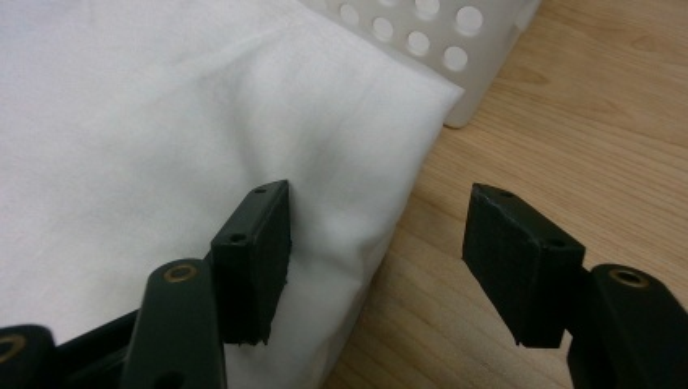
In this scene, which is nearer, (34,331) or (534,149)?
(34,331)

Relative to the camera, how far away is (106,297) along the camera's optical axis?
0.085m

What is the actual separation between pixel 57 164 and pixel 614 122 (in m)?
0.217

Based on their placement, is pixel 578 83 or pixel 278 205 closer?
pixel 278 205

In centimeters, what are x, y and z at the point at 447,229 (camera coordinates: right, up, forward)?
(4.0, -1.4, 13.6)

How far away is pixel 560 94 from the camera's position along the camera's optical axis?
17.2 cm

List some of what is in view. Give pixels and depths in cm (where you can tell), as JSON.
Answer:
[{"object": "towel", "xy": [163, 122]}, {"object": "basket wall", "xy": [422, 31], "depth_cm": 11.0}]

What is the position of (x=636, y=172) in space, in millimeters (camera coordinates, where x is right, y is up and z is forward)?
(126, 9, 150)

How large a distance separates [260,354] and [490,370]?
0.076 meters

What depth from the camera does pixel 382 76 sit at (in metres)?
0.099

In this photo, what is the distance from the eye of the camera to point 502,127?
161 millimetres

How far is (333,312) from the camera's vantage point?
3.51 inches

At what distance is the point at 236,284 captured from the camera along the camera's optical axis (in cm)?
6.5

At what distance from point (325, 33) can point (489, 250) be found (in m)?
0.081

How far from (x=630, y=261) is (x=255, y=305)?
0.456ft

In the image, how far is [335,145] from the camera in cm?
9.1

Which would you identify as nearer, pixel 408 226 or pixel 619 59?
pixel 408 226

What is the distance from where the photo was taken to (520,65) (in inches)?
7.13
